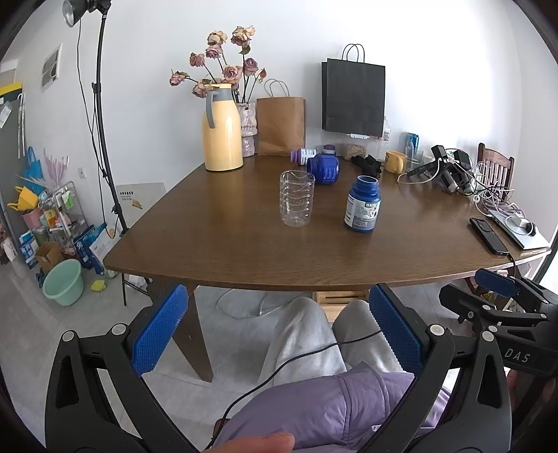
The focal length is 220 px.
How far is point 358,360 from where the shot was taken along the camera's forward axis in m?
0.332

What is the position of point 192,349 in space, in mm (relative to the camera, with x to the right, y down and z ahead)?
(-268, 400, 554)

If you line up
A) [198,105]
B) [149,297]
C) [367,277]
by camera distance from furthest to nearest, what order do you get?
[149,297], [198,105], [367,277]

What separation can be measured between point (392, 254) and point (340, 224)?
12.3 centimetres

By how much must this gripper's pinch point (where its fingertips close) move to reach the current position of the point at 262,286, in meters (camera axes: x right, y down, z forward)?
(-0.020, 0.053, 0.155)

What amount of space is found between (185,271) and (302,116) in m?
0.783

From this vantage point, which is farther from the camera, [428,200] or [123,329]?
[428,200]

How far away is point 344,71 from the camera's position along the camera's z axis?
673 millimetres

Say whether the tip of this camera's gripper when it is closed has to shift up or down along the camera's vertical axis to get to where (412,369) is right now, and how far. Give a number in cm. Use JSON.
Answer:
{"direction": "down", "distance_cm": 2.1}

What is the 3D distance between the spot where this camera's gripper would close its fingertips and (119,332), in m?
0.095

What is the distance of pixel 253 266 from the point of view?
316mm

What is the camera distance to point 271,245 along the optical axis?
0.359m

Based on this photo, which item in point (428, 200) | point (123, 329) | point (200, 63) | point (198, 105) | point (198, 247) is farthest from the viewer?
point (198, 105)

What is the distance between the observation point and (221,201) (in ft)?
1.660

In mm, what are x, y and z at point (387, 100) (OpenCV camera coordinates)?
(511, -569, 784)

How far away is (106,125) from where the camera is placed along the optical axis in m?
0.885

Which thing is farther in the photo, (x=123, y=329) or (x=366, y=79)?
(x=366, y=79)

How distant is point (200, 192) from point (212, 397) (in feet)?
2.715

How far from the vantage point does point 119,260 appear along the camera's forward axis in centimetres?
30.6

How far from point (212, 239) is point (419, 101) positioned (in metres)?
1.092

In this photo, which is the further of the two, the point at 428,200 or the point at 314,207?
the point at 428,200

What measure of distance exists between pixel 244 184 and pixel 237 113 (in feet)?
0.926

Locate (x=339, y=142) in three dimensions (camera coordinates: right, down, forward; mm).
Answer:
(288, -369, 918)

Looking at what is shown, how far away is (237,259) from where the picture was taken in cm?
32.7

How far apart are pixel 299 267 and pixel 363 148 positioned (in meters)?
0.736

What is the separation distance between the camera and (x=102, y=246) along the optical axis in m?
1.139

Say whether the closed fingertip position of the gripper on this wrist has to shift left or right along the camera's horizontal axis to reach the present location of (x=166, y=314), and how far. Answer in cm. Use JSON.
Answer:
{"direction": "left", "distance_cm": 5.0}
